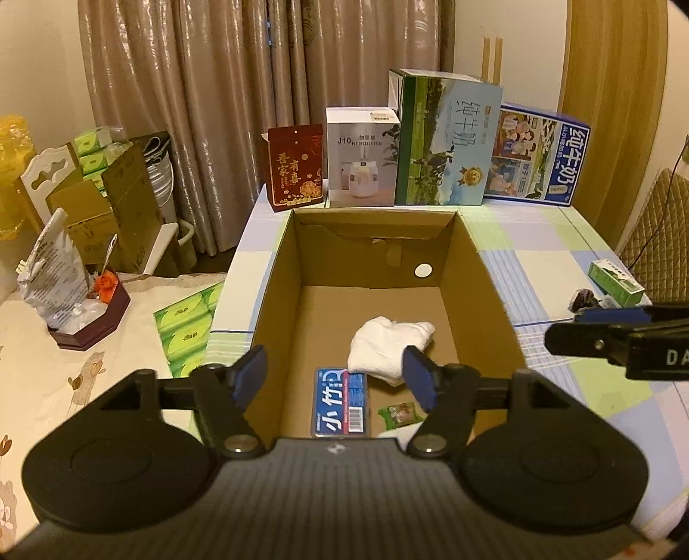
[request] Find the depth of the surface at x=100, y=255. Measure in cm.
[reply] About 87.2 centimeters.
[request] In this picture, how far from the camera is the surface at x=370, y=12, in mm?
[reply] About 1036 millimeters.
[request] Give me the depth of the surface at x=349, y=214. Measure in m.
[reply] About 0.394 meters.
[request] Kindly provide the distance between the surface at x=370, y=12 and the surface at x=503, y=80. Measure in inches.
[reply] About 26.1 inches.
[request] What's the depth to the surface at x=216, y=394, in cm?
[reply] About 8.1 centimeters.
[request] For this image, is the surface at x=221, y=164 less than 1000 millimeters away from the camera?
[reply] No.
